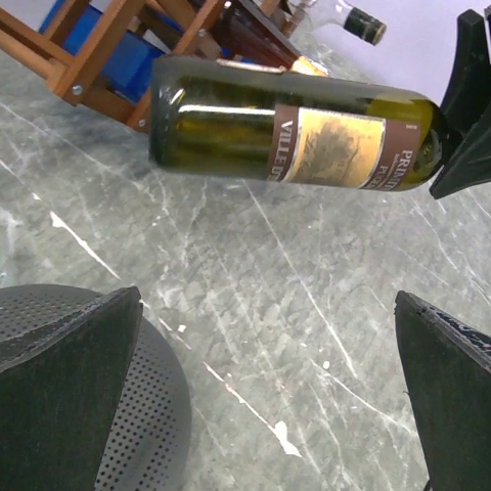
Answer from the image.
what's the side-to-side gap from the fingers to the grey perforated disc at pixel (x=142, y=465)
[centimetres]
8 cm to the left
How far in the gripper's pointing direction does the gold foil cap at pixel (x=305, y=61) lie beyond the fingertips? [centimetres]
37 cm
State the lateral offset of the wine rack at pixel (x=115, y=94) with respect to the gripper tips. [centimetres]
14 cm to the left
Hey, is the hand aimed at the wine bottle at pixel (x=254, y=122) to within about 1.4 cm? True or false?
false
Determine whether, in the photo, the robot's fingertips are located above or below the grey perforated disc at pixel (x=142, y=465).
above
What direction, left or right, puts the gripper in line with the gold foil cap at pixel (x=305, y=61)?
right
